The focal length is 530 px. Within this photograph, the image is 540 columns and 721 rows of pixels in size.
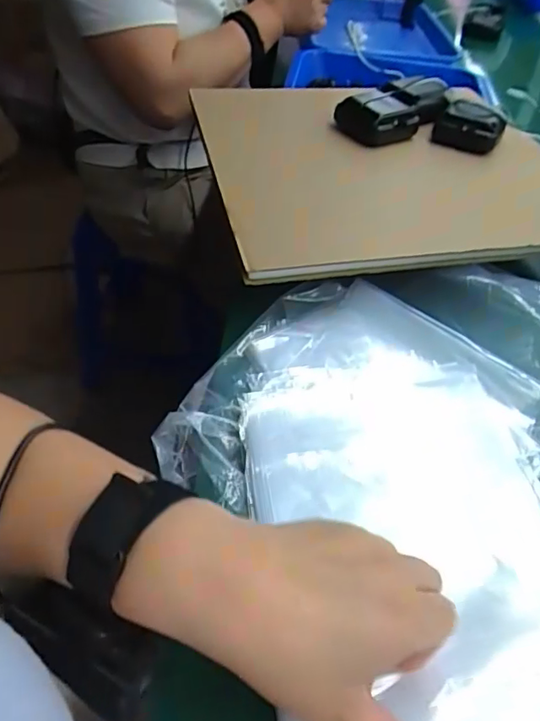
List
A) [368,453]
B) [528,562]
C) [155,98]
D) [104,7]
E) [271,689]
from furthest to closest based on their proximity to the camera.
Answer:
[155,98], [104,7], [368,453], [528,562], [271,689]

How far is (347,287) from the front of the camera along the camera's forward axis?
460 mm

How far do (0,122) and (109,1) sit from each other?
96.6cm

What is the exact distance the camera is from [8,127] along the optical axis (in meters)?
1.463

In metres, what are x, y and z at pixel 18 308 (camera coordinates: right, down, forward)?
(-0.659, -0.136, 1.402)

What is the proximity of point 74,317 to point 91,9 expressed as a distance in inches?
33.53

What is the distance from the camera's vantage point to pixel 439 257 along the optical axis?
0.437 m

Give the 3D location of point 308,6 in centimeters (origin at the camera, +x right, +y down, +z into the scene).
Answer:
(5.6, -51.6, 77.8)

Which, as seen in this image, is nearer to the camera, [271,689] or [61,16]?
[271,689]

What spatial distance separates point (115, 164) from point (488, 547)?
0.838 meters

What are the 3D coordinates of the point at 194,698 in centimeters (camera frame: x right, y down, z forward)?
(-3.8, 17.0, 26.8)

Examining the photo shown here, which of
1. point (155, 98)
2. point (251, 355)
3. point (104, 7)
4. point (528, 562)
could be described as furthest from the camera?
point (155, 98)

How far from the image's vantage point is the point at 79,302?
1.400 metres

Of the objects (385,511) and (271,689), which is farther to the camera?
(385,511)

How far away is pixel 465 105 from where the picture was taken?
577mm

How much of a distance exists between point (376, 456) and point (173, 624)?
0.170 metres

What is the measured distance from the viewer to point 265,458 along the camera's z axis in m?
0.332

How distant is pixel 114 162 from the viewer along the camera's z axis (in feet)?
2.965

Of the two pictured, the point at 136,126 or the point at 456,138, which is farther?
the point at 136,126

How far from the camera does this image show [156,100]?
2.455 feet

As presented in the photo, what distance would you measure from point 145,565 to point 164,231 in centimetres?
74.1

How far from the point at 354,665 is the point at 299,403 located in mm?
176

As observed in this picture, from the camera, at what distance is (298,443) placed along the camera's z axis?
34.3 centimetres
